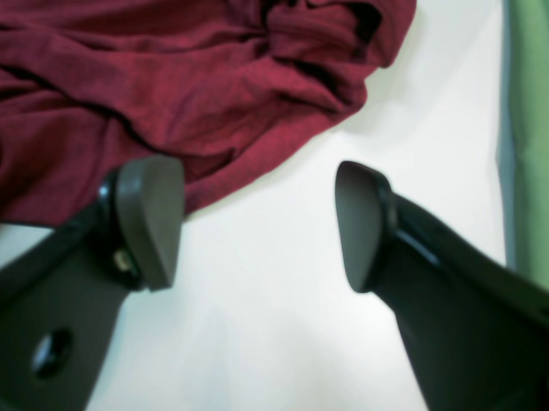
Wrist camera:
Prompt: Determine whether point (413, 263) is positioned farther from the camera than point (357, 113). Answer yes or no.
Response: No

Prompt: Quick one: depth of point (329, 41)? Use mm. Digits only.
Response: 204

Prompt: What's the distance from my viewpoint to point (194, 85)? Use mm. Digits only.
Response: 207

Prompt: Could you tell me how far apart point (194, 85) and point (307, 124) really are? Use mm. Digits only.
Response: 82

Prompt: Camera distance of point (307, 124)? Use mm. Digits only.
Response: 221

Prompt: Check which of point (386, 240) and point (510, 228) is farther from the camera.
Response: point (510, 228)

Prompt: How far are point (386, 240) and point (413, 263) from each other? Use mm. Digits only.
Response: 8

Prompt: What's the spatial distance between point (357, 113) and point (329, 41)? Use mm. Digits only.
Response: 57

